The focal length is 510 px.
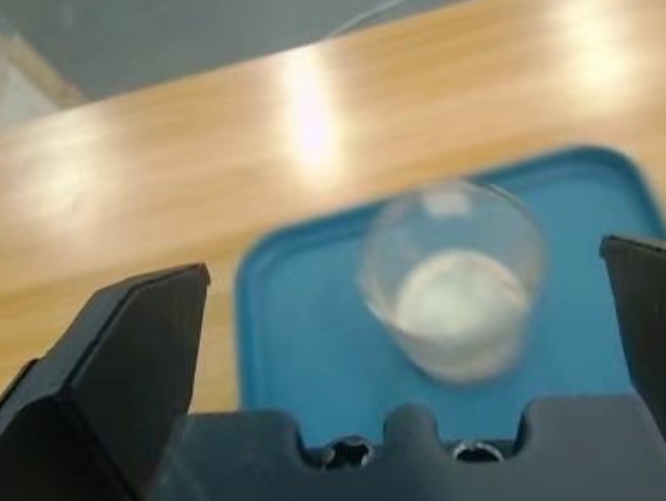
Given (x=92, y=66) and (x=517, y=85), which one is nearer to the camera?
(x=517, y=85)

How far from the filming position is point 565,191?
0.272 m

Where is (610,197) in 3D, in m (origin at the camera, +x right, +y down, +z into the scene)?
(0.150, -0.030, 0.262)

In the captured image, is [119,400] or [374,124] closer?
[119,400]

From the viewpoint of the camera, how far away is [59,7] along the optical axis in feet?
6.826

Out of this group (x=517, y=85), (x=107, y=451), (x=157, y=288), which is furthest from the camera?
(x=517, y=85)

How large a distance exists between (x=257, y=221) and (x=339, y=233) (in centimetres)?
5.8

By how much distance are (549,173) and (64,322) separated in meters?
0.312

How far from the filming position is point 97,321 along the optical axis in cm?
9.2

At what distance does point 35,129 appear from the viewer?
0.452 meters

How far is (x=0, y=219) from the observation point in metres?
0.415

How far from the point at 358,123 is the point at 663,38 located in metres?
0.196

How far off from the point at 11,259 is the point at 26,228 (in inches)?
0.96

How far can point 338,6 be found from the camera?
1.607 meters

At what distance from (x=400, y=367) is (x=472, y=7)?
25.9cm

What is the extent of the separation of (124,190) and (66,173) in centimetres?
5.9

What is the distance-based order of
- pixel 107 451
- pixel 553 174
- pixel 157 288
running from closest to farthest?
pixel 107 451 → pixel 157 288 → pixel 553 174

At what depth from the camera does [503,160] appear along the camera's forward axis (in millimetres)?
297

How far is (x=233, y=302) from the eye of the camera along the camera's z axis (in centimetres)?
30.7

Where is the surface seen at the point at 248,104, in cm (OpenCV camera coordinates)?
(-5.8, -10.3, 38.8)

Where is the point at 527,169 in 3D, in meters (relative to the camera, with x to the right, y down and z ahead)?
(0.109, -0.046, 0.281)

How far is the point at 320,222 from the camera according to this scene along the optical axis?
1.027ft

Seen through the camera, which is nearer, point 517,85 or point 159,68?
point 517,85
